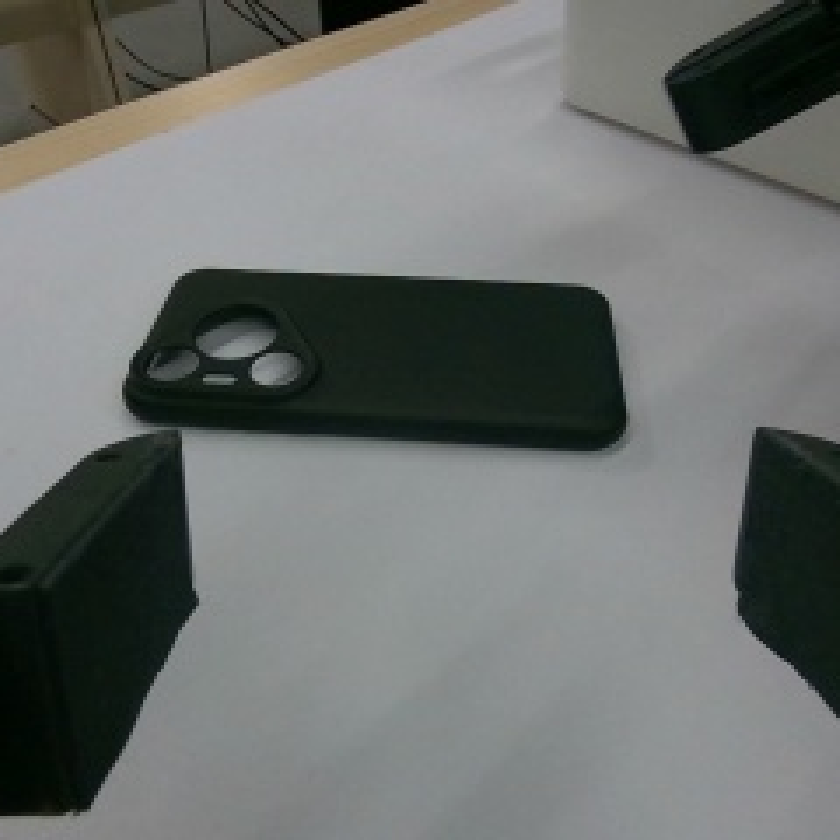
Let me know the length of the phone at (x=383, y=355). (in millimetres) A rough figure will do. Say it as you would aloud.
One hundred sixty-four millimetres
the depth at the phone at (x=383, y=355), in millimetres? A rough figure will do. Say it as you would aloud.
Two hundred sixty-two millimetres
